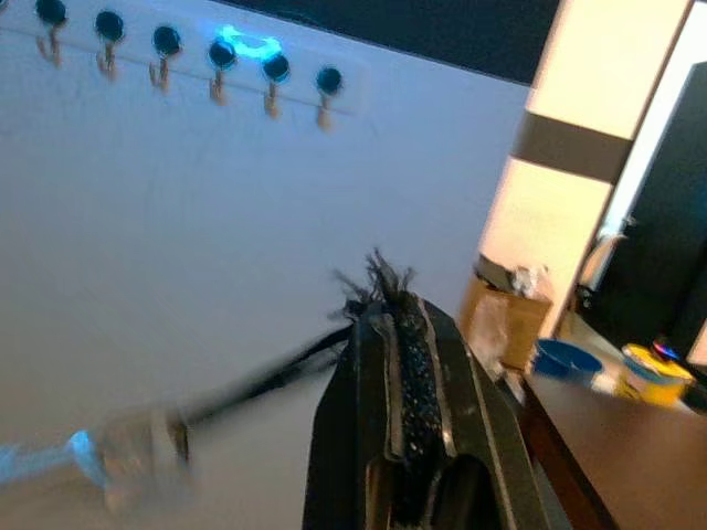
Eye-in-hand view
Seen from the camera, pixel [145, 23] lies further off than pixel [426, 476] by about 0.297m.
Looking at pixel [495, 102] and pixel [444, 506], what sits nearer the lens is pixel [444, 506].
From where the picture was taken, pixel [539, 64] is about 0.403m away.
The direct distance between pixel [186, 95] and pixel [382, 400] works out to 0.378m.
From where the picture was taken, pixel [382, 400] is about 0.075m away.
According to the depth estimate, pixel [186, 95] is 0.381m from the camera.
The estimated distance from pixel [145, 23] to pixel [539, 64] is 0.342m.
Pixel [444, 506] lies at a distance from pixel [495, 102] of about 0.401m.
